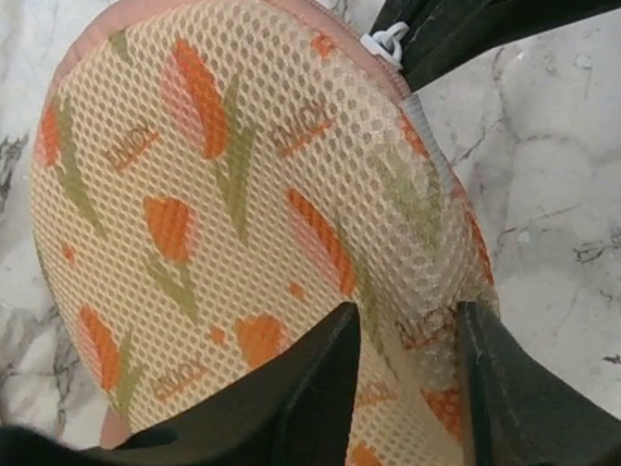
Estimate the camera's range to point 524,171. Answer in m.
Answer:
0.273
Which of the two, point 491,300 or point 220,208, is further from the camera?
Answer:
point 220,208
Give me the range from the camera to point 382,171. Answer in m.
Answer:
0.137
